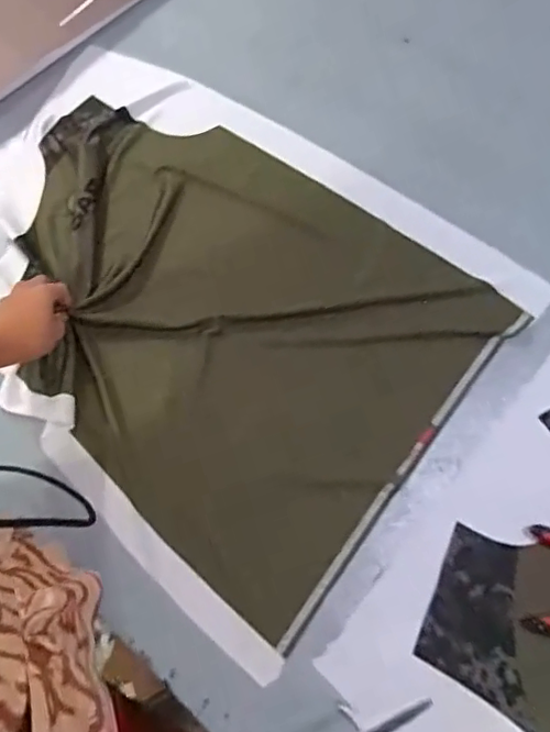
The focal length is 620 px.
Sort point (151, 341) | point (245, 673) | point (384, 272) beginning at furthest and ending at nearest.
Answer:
point (384, 272) → point (151, 341) → point (245, 673)

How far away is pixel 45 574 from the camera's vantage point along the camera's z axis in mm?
536

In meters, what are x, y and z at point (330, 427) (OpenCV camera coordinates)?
(0.057, 0.061, 0.747)

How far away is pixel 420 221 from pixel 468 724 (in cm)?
55.6

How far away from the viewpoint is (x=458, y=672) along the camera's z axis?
68.9cm

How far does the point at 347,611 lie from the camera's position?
689 millimetres

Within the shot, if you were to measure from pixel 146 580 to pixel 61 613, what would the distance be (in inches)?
6.95

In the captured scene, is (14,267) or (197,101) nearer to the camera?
(14,267)

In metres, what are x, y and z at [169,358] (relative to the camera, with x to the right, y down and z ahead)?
(-0.127, -0.013, 0.732)

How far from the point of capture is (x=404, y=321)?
2.612 feet

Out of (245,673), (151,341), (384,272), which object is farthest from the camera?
(384,272)

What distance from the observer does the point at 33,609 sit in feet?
1.549

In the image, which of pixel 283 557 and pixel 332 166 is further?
pixel 332 166

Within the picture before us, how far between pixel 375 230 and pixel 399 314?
0.425 ft

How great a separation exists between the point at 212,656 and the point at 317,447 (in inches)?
9.13

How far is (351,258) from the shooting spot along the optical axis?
0.814m

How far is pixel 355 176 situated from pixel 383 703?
2.008ft

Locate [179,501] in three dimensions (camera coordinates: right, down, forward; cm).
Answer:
(-10.9, 14.1, 70.8)

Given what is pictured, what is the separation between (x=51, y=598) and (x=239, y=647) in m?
0.245

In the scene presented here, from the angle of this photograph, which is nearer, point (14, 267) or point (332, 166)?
point (14, 267)

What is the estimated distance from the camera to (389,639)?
2.268ft

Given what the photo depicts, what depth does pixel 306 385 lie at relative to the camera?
758mm

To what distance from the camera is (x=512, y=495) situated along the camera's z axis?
749 millimetres
